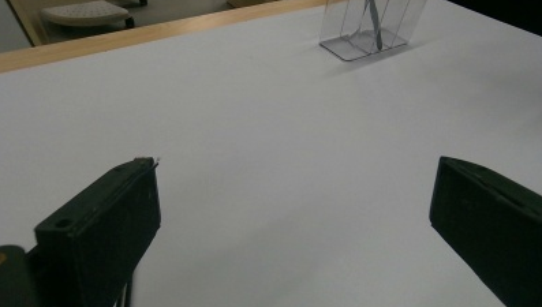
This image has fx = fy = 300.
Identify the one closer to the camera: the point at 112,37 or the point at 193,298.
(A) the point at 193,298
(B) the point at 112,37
(A)
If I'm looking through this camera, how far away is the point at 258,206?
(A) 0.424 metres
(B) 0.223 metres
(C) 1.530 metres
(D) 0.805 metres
(B)
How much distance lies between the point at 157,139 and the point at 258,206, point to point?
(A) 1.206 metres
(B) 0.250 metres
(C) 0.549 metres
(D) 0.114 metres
(D)
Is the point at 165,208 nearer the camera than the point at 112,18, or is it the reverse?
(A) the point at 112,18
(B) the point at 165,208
(B)
